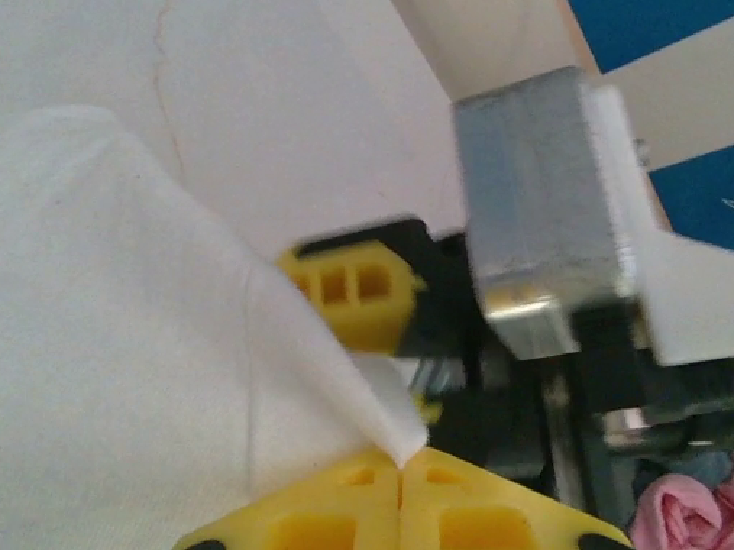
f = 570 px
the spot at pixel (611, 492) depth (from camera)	5.1 in
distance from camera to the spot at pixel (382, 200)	17.9 in
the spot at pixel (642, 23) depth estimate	20.4 in
